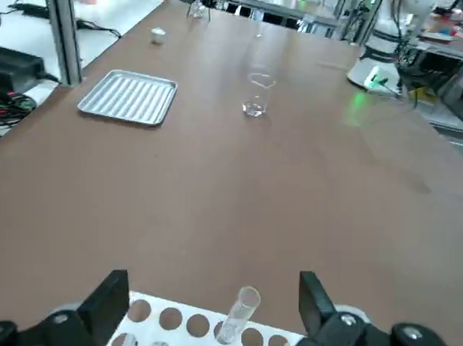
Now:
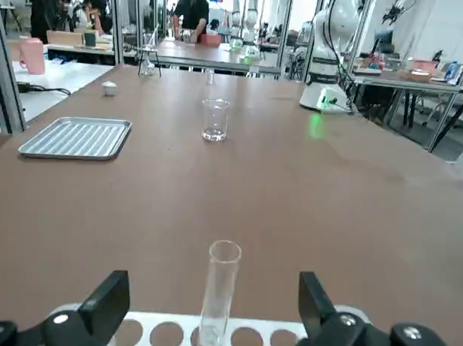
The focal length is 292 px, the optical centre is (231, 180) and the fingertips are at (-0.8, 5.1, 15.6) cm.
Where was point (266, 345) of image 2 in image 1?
[264, 345]
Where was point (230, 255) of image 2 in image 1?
[253, 302]
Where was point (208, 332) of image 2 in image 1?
[230, 329]
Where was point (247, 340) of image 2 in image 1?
[253, 338]
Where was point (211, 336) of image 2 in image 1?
[231, 332]
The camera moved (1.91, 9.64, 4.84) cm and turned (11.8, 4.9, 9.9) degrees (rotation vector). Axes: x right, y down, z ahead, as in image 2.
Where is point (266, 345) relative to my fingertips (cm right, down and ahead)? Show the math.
Same point in image 1: (264, 345)
Lens distortion: small
Corrected for the turn = (264, 345) rotated by (-11.8, -4.9, -9.9) degrees = (279, 426)
Parallax in y = 426 - 345 = 81 px
Pixels from centre = 426 - 180 = 246 px
Depth = (focal length * move down - pixels from centre * move ahead) / parallax = (292 * 9.64 - 246 * 4.84) / 81 = (2814.88 - 1190.64) / 81 = 1624.24 / 81 = 20.1 cm
Right of the camera = (x - centre x) * depth / focal length = (266 - 231) * 20.1 / 292 = 2.4 cm
Down from the camera = (y - centre y) * depth / focal length = (345 - 180) * 20.1 / 292 = 11.4 cm
From the fingertips = (right, down, depth) - fingertips = (2.4, 11.4, 20.1) - (-0.8, 5.1, 15.6) = (3.2, 6.3, 4.5) cm
Between the fingers? no
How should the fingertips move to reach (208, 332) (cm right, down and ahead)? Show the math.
Same point in image 1: (230, 329)
Lens distortion: small
Corrected for the turn = (230, 329) rotated by (-11.8, -4.9, -9.9) degrees = (238, 415)
Parallax in y = 415 - 332 = 83 px
Pixels from centre = 415 - 180 = 235 px
Depth = (focal length * move down - pixels from centre * move ahead) / parallax = (292 * 9.64 - 235 * 4.84) / 83 = (2814.88 - 1137.4) / 83 = 1677.48 / 83 = 20.2 cm
Right of the camera ~ -1.5 cm
Down from the camera ~ 10.7 cm
From the fingertips = (right, down, depth) - fingertips = (-1.5, 10.7, 20.2) - (-0.8, 5.1, 15.6) = (-0.7, 5.6, 4.6) cm
Between the fingers? no
